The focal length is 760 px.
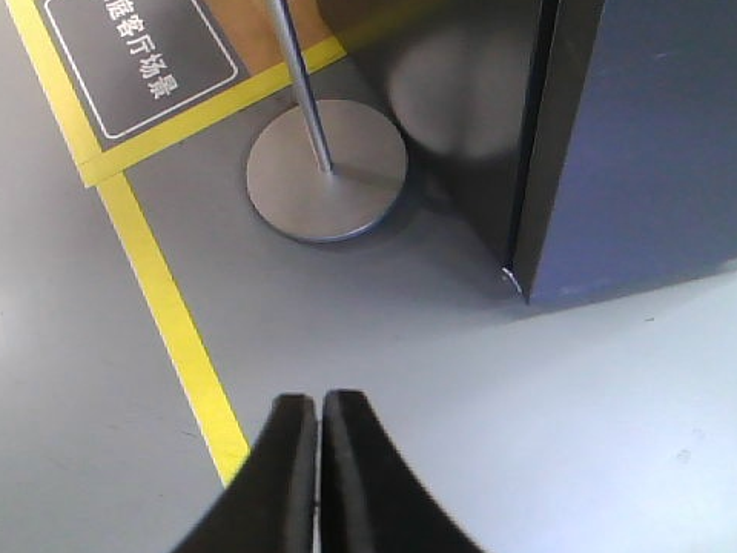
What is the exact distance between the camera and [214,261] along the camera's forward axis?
47.82 inches

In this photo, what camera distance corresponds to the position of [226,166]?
1279mm

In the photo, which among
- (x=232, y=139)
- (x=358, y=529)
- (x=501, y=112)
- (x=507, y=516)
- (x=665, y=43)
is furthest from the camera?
(x=232, y=139)

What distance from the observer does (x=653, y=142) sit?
2.578ft

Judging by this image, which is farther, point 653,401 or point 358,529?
point 653,401

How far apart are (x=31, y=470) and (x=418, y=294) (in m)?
0.638

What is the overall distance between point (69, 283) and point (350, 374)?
50.1 cm

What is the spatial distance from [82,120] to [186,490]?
0.708 metres

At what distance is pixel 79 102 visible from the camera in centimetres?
137.3

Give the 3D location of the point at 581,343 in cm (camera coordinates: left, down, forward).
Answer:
(-29.9, 9.4, 110.3)

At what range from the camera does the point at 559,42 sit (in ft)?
2.100

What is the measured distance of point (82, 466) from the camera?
111.1cm

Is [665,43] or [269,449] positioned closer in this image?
[269,449]

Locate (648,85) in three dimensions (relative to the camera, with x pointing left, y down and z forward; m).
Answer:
(-0.249, -0.171, 0.690)

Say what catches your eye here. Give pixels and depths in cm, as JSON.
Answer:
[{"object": "round-based metal pole stand", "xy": [321, 182], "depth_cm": 120.9}]

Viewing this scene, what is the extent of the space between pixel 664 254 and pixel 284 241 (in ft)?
1.822

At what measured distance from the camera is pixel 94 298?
1213 millimetres

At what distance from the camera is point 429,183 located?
48.15 inches
